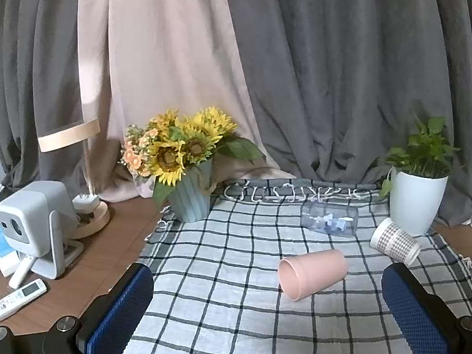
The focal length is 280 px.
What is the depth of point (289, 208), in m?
0.724
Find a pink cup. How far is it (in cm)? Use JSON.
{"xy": [309, 274], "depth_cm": 41.5}
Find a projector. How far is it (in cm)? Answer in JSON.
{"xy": [35, 218], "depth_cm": 40.0}
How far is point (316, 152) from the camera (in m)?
0.725
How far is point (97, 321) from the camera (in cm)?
6.6
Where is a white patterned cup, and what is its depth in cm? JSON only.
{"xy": [389, 239], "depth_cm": 49.8}
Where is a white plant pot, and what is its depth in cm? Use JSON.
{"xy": [415, 198], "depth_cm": 53.8}
